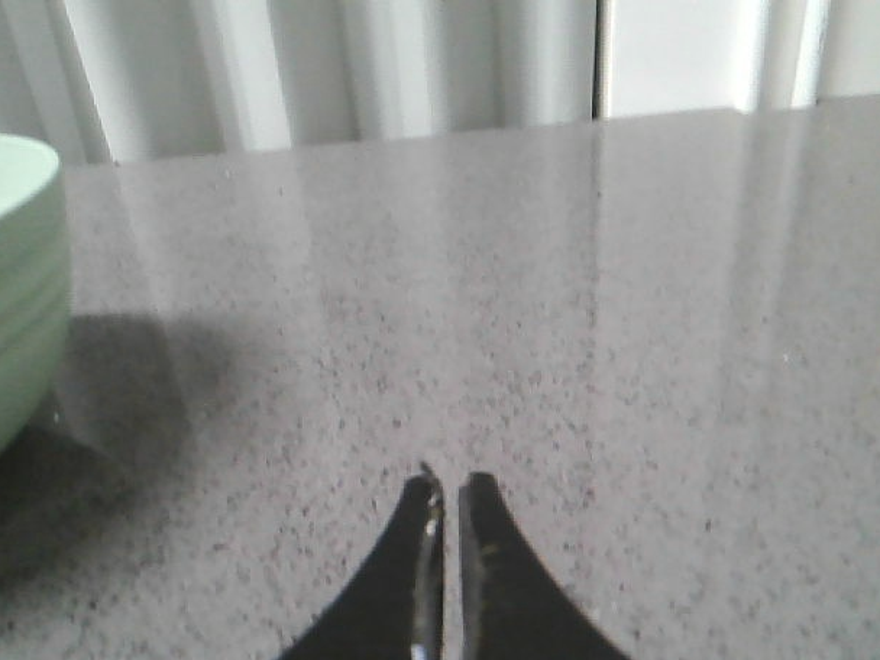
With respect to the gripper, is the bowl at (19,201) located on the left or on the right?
left
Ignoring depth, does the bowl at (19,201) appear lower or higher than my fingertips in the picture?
higher
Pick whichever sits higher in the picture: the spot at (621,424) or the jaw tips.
the spot at (621,424)
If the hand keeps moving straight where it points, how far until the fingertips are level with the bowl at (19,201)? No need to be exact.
approximately 4 inches
